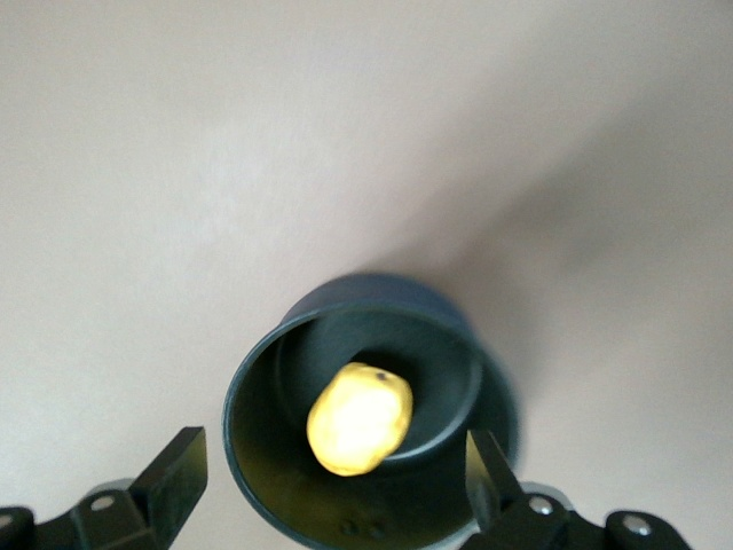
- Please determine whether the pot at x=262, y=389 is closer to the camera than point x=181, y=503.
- no
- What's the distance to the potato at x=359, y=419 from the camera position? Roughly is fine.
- ~0.27 meters
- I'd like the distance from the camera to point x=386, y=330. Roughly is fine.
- ~0.31 meters
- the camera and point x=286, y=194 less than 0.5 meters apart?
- yes
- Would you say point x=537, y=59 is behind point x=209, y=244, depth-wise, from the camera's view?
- no
